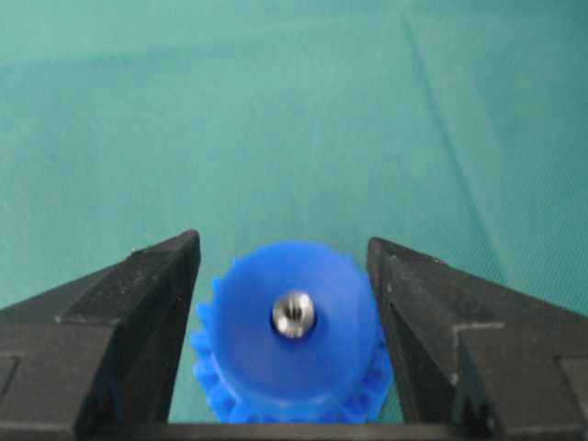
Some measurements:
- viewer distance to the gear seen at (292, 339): 168 mm.
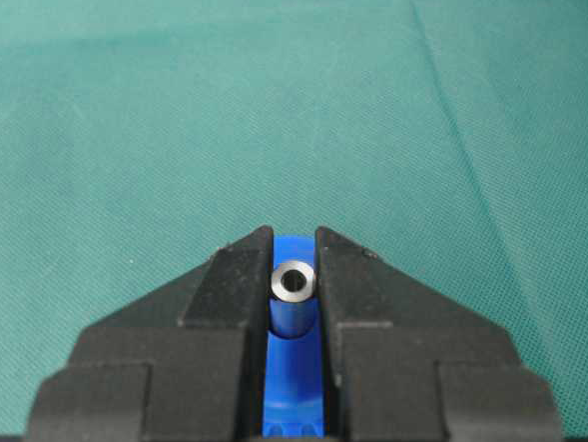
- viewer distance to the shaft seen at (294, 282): 146 mm.
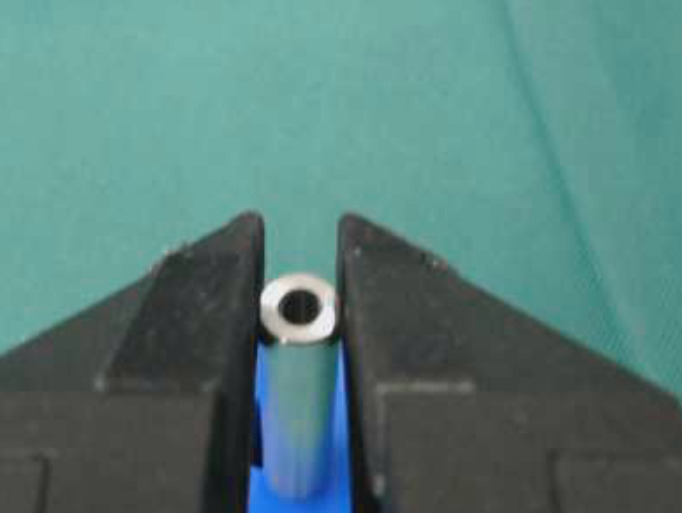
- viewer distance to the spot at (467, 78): 294 mm.
